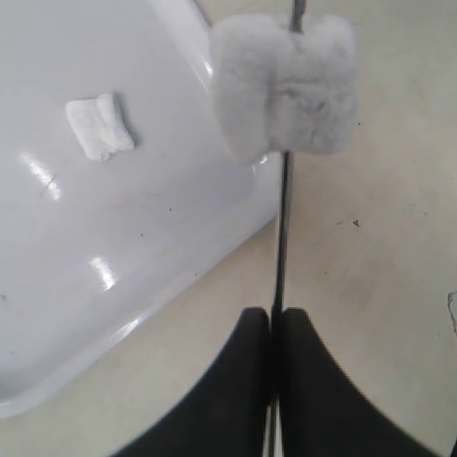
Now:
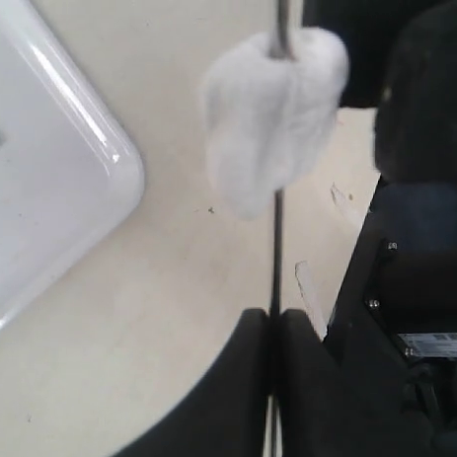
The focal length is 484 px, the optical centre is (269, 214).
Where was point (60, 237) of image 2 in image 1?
[204, 236]
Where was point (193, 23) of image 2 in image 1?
[349, 26]
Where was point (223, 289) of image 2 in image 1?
[365, 312]
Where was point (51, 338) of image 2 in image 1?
[188, 339]
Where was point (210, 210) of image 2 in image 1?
[355, 223]
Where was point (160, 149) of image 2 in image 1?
[307, 154]
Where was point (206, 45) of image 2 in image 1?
[361, 50]
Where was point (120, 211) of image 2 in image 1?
[264, 215]
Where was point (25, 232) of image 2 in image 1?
[172, 227]
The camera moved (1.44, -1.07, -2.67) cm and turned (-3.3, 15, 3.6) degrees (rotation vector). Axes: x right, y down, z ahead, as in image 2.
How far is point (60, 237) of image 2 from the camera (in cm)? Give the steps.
In image 1: (204, 236)
Lens distortion: small
Corrected for the turn = (204, 236) rotated by (3.3, -15, -3.6) degrees = (68, 217)
Parallax in y = 217 − 237 = -20 px
Pixels from centre = 217 − 214 = 3 px
Depth = (focal length × move down − pixels from centre × move ahead) ÷ parallax = (484 × (-1.07) − 3 × (-2.67)) ÷ (-20) = (-517.88 − (-8.01)) ÷ (-20) = -509.87 ÷ (-20) = 25.5 cm
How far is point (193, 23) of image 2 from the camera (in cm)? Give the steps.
In image 1: (349, 26)
Lens distortion: small
Corrected for the turn = (349, 26) rotated by (3.3, -15, -3.6) degrees = (209, -7)
Parallax in y = -7 − 23 = -30 px
Pixels from centre = -7 − 214 = -221 px
Depth = (focal length × move down − pixels from centre × move ahead) ÷ parallax = (484 × (-1.07) − (-221) × (-2.67)) ÷ (-30) = (-517.88 − 590.07) ÷ (-30) = -1107.95 ÷ (-30) = 36.9 cm
